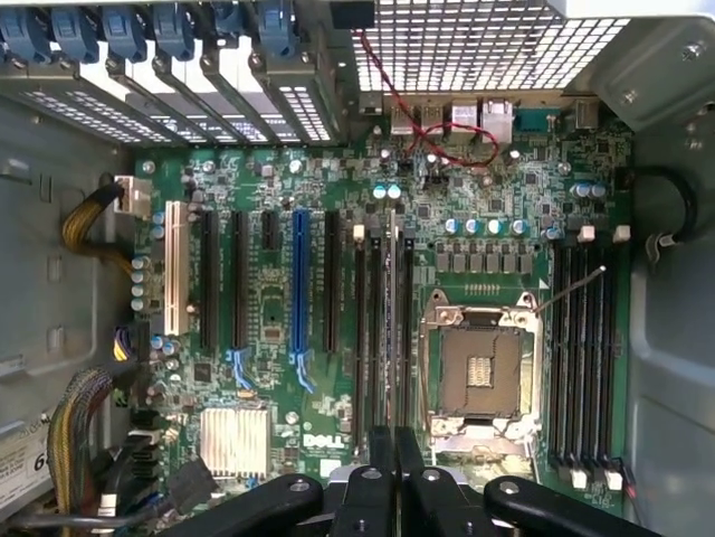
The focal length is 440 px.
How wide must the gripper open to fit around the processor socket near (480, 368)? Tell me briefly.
Approximately 7.8 centimetres.
